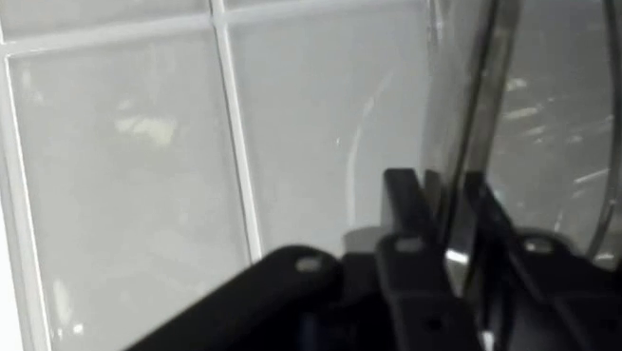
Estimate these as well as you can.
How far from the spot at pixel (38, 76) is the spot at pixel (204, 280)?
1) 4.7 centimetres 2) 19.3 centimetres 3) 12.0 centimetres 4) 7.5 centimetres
3
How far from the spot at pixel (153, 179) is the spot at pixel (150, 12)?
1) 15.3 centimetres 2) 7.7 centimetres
2
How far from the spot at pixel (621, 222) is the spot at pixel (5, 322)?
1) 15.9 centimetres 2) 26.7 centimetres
2
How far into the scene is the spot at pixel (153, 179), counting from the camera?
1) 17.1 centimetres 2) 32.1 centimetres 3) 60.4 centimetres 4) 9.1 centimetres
2
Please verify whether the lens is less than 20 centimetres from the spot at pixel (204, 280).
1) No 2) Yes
1
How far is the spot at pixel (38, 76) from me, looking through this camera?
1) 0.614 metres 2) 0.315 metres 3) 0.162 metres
2
